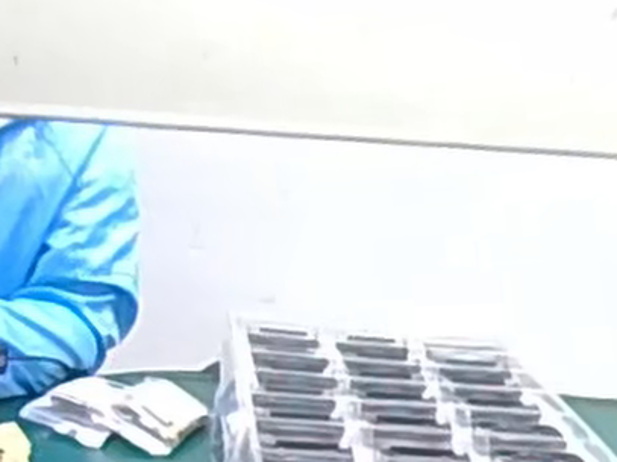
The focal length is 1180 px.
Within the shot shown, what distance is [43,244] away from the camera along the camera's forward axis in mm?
1219

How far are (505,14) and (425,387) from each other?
87.3 cm

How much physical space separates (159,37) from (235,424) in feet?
2.599

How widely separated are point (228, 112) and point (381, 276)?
211.4 cm

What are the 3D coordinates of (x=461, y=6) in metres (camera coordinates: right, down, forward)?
(0.029, -0.044, 0.242)

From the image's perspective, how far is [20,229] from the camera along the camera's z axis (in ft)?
4.014

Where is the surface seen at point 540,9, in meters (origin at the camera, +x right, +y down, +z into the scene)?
(0.045, -0.044, 0.247)

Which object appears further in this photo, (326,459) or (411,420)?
(411,420)

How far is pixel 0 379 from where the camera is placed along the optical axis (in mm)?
1103

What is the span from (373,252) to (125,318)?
3.696 feet

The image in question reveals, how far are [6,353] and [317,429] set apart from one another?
0.328 metres

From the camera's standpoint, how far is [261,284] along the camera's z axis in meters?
2.324

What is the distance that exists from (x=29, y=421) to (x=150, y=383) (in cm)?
12.2

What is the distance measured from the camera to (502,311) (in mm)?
2295

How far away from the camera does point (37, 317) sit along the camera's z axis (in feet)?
3.808

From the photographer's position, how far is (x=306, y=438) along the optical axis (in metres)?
0.946

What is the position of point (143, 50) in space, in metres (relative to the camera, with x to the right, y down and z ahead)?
(-0.031, -0.033, 0.218)

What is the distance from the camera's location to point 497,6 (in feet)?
0.799

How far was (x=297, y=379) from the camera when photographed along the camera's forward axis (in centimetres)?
108.5
